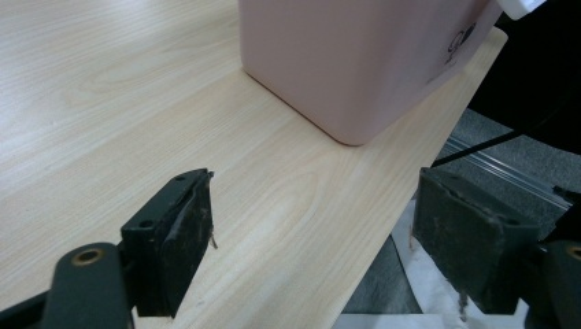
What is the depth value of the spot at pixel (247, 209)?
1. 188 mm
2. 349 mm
1
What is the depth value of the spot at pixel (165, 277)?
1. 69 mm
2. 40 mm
1
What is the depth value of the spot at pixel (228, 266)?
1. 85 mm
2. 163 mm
2
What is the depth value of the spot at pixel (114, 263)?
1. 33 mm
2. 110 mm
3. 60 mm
3
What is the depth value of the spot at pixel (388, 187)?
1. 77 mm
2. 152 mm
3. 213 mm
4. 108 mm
3
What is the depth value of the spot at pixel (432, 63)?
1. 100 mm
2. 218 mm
2
